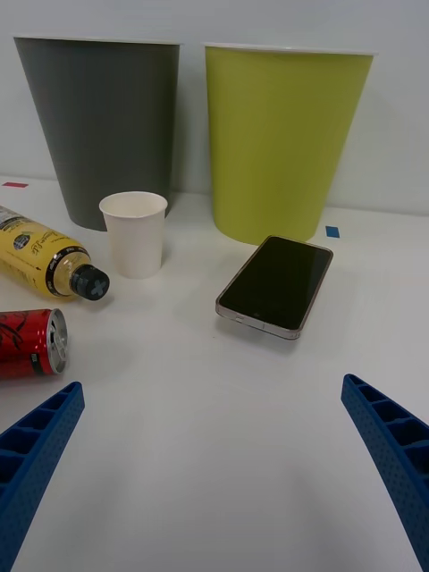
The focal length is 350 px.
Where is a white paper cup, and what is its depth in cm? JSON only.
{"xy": [135, 232], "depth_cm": 36.3}
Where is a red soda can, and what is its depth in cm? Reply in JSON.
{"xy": [29, 342], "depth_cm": 25.3}
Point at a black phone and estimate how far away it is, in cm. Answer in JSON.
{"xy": [274, 285], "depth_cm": 34.1}
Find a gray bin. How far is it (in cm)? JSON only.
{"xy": [106, 125], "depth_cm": 41.4}
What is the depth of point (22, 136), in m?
0.630
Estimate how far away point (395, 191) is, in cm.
59.2
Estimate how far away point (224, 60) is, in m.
0.367
